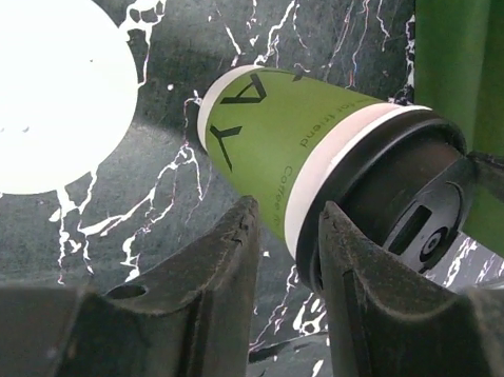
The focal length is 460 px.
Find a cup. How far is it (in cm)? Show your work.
Location: (310, 145)
Edges: (301, 279), (352, 91)
Span in pixels = √((352 − 301)² + (279 − 91)²) = 195 px
Real span ≈ 7.8 cm
Distance from the camera = focal length × real span / span in pixels = 460 × 7.8 / 195 = 18.4 cm
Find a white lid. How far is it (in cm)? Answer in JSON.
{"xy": [8, 80], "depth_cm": 17.1}
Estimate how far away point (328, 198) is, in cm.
16.0
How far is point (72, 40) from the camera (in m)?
0.18
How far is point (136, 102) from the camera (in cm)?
21.7
